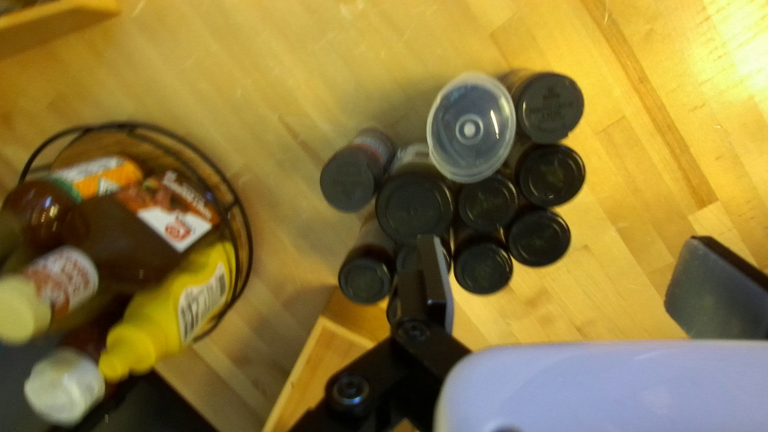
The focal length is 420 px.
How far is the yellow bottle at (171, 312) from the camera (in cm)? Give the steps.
True size ≈ 14.8 cm
Opposite edges: (99, 367), (235, 264)
Size in the image = sqrt((235 - 99)^2 + (367 - 264)^2) = 171 px
Depth = focal length * true size / size in the image = 420 * 14.8 / 171 = 36.4 cm
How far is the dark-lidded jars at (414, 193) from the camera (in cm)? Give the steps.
True size ≈ 5.2 cm
Opposite edges: (376, 202), (450, 185)
Size in the image = sqrt((450 - 376)^2 + (202 - 185)^2) = 76 px
Depth = focal length * true size / size in the image = 420 * 5.2 / 76 = 28.7 cm
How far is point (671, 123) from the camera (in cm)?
36.0
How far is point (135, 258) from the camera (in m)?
0.31
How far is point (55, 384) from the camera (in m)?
0.32
